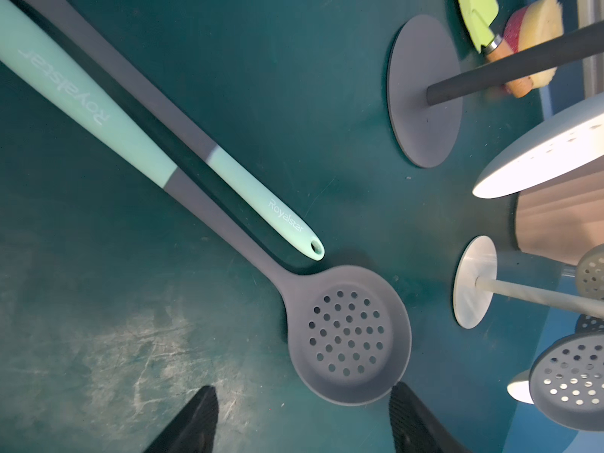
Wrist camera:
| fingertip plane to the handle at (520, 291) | 223 mm. |
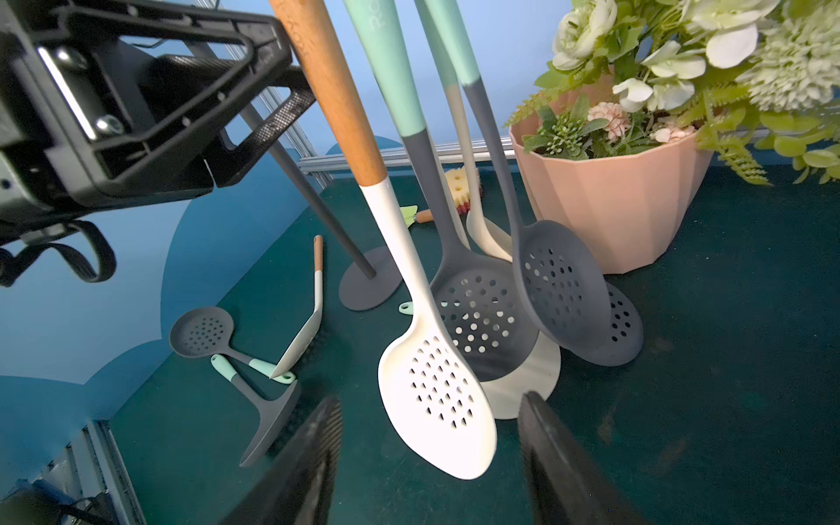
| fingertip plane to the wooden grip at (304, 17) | 85 mm. |
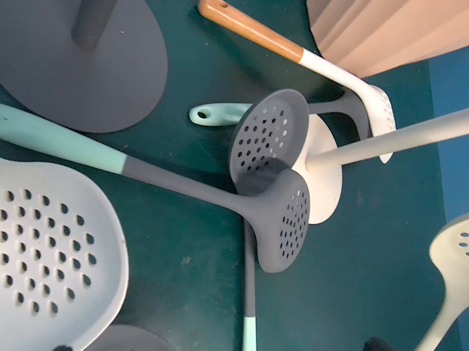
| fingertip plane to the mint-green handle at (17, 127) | 113 mm. |
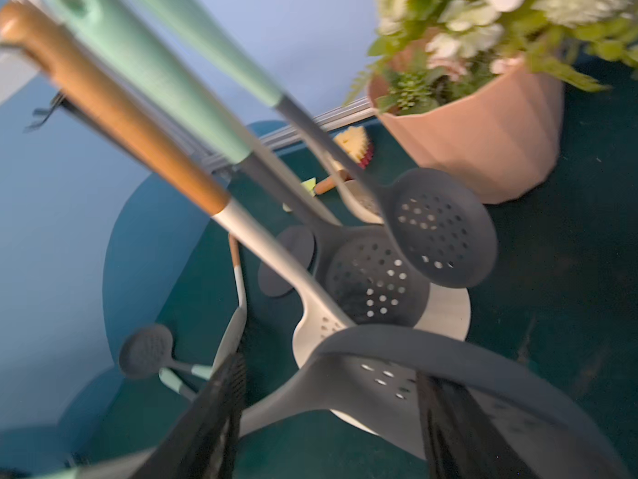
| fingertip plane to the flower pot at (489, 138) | 240 mm. |
